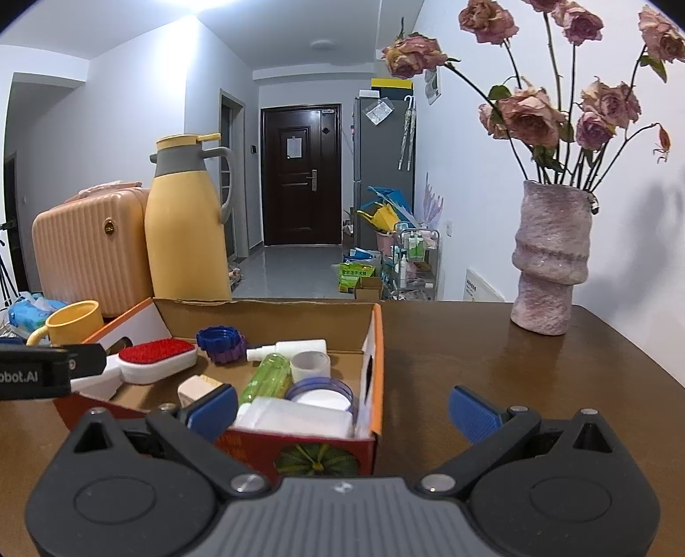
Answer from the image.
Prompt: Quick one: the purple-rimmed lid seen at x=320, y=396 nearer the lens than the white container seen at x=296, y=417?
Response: No.

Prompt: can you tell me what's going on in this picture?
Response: a gripper with blue pads is in front of a dark table holding an open box of small items, a yellow jug, a mug, a pink case and a vase of dusty pink flowers, with a hallway and a dark door behind.

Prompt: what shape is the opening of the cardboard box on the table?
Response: roughly rectangular

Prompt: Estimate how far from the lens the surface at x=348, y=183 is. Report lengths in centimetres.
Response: 441.3 cm.

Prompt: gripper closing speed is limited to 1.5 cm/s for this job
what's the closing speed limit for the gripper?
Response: 1.5 cm/s

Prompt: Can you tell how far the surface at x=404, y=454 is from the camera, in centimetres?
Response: 24.3 cm.

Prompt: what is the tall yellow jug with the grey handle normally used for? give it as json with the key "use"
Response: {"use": "holding and pouring drinks"}

